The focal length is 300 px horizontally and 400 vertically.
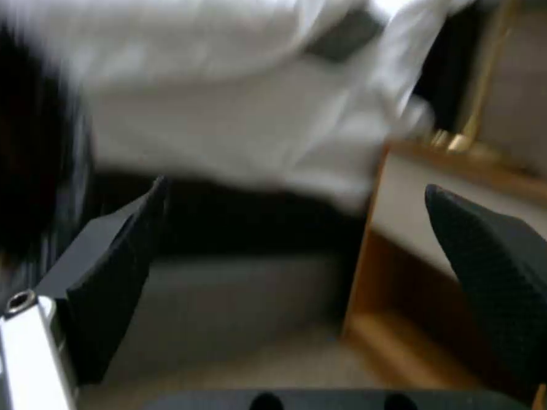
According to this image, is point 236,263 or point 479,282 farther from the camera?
point 236,263

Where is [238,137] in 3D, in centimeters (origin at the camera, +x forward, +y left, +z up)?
(51.8, 6.1, 8.8)

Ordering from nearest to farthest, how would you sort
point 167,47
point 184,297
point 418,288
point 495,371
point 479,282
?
1. point 479,282
2. point 167,47
3. point 184,297
4. point 495,371
5. point 418,288

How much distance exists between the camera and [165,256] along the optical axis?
20.69 inches

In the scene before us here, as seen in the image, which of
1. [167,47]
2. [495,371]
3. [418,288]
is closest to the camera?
[167,47]

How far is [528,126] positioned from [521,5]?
0.729 ft

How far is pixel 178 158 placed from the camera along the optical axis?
1.587 ft

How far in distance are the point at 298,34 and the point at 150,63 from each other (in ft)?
0.856

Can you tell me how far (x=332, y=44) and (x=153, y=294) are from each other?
0.571 m

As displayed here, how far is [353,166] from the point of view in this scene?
26.34 inches

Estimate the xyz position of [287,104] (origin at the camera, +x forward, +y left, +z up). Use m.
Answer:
(0.565, -0.025, 0.144)

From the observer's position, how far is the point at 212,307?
1.889 ft

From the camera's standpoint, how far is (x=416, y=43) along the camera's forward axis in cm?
75.9

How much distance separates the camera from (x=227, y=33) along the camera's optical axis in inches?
17.76

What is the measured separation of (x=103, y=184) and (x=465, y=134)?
71.3cm

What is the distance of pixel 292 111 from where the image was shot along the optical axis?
0.574m

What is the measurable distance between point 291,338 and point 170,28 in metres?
0.528

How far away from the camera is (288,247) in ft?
2.213

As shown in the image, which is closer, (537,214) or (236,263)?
(537,214)

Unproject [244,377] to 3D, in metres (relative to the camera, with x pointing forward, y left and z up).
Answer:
(0.565, 0.055, -0.244)

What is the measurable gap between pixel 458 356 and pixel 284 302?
433mm

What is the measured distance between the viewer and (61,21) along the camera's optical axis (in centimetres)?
34.7

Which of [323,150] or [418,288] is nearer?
[323,150]
